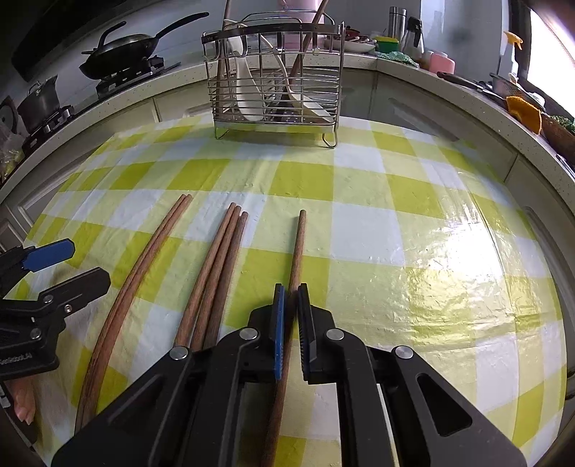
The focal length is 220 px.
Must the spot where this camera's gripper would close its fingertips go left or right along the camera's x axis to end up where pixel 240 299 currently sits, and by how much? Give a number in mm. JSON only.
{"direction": "left", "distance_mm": 31}

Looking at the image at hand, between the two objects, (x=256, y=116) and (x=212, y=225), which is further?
(x=256, y=116)

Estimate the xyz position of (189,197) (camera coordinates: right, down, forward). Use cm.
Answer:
(-9.5, -3.8, 19.3)

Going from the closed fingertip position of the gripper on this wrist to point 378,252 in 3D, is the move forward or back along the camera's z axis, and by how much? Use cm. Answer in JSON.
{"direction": "forward", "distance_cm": 2.3}

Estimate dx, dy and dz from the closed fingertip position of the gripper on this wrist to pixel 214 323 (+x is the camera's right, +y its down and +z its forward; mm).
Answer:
(-45, 14, -11)

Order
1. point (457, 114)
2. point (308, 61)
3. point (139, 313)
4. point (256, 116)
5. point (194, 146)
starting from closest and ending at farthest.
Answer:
1. point (139, 313)
2. point (256, 116)
3. point (194, 146)
4. point (457, 114)
5. point (308, 61)

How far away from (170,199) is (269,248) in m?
0.119

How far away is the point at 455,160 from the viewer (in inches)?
9.78

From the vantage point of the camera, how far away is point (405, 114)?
0.458 meters

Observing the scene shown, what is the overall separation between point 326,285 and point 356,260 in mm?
29

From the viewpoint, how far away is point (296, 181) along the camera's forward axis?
0.671ft

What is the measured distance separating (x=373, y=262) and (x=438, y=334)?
70 millimetres

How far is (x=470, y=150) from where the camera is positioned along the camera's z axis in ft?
0.922

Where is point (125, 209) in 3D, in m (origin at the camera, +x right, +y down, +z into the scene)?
(-0.176, -0.029, 0.190)

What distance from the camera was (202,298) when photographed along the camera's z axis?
0.131m

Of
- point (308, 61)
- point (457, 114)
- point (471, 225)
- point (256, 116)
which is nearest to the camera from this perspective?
point (471, 225)

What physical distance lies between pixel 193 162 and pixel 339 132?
197mm

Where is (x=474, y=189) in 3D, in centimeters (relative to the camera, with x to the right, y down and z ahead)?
(23.9, -6.1, 20.6)

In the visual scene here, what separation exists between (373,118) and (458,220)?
0.537 metres

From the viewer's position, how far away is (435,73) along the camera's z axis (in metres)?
0.416

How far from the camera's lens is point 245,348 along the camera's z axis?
0.229 feet

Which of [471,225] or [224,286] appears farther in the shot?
[471,225]

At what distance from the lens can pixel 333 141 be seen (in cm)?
25.6

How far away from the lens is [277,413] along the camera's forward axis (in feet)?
0.287

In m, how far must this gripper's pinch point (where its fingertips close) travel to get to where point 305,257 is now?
0.033

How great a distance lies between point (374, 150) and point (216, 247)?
8.52 inches

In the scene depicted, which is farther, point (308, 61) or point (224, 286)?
point (308, 61)
